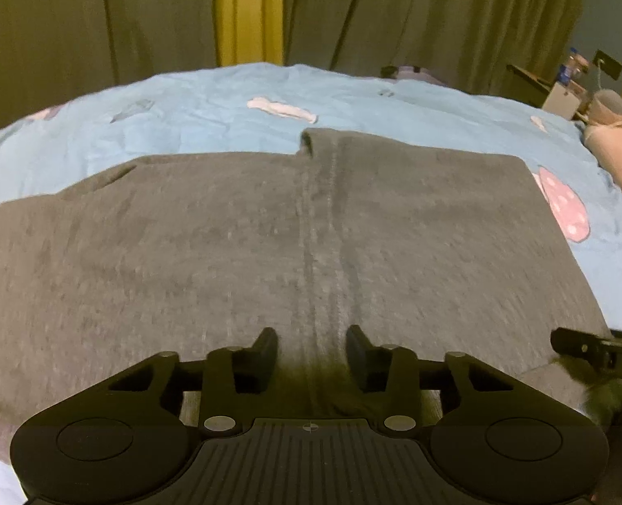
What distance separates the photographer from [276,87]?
1.293 feet

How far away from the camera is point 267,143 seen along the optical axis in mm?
294

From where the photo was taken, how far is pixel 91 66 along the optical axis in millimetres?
774

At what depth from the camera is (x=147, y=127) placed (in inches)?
11.84

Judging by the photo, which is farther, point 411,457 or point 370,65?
point 370,65

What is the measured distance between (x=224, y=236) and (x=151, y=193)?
7.6cm

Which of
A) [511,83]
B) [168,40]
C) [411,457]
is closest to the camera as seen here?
[411,457]

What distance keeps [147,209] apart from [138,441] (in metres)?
0.18

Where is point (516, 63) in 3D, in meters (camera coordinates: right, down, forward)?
(0.941, -0.881, 0.948)

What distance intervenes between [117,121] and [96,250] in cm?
23.9

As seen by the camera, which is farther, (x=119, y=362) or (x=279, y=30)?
(x=279, y=30)

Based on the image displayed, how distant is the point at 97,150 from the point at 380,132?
0.34 meters

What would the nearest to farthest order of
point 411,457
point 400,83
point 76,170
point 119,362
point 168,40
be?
point 411,457 < point 119,362 < point 76,170 < point 400,83 < point 168,40

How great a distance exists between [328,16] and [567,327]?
1.16 meters

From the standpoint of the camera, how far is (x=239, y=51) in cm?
87.7

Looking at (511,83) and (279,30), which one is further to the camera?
(511,83)

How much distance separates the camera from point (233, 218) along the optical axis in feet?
0.64

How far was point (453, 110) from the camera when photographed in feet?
1.43

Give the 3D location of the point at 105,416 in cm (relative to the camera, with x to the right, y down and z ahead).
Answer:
(-4.9, 3.9, 5.2)

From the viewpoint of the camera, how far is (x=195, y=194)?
0.671ft

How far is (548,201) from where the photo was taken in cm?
30.9

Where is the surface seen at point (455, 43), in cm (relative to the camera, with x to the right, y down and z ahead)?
(60.2, -88.4, 94.0)

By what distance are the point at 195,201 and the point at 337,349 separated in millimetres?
137
